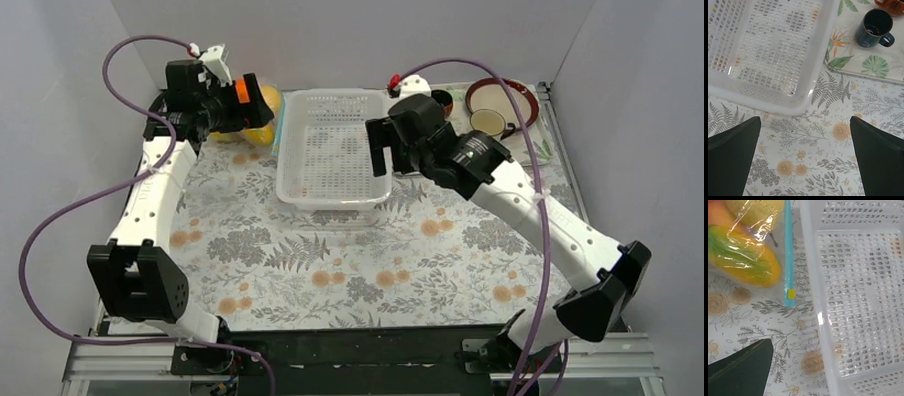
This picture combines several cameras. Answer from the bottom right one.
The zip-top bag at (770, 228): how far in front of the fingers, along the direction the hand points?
20.5 cm

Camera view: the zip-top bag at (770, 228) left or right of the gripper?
left

